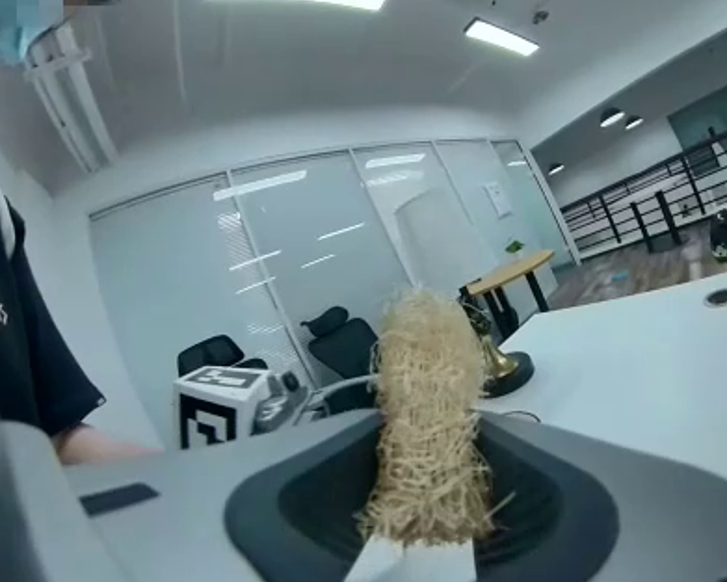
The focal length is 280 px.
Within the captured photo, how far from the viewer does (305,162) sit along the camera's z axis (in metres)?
2.455

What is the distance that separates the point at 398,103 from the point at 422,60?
837mm

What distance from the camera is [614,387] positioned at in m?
0.281

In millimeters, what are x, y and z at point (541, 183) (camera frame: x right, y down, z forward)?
(2786, -1745, 3695)

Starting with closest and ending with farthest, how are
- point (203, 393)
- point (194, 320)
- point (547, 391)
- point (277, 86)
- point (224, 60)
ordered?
point (203, 393) → point (547, 391) → point (194, 320) → point (224, 60) → point (277, 86)

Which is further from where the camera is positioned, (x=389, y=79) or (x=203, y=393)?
(x=389, y=79)

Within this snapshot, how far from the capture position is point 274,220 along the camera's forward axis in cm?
225.9

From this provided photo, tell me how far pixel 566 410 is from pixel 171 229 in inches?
97.54

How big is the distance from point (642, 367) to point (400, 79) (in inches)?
157.62

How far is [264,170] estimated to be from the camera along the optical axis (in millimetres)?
2318

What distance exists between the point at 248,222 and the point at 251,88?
1443 mm

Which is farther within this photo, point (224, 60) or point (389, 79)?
point (389, 79)

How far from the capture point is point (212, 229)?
2.091 metres

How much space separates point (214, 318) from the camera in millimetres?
1979

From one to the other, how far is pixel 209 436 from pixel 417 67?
14.184ft

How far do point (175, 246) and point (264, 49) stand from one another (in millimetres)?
2047

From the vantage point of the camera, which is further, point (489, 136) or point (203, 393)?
point (489, 136)

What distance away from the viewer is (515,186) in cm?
343.5

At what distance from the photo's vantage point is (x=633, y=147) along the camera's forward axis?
3555mm

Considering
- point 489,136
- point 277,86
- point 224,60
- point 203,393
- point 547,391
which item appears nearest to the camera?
point 203,393

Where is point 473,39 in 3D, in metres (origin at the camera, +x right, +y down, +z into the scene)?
(1.297, -3.408, 2.783)

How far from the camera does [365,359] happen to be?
181.1cm

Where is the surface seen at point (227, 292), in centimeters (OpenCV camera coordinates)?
(-99.3, 1.9, 204.5)
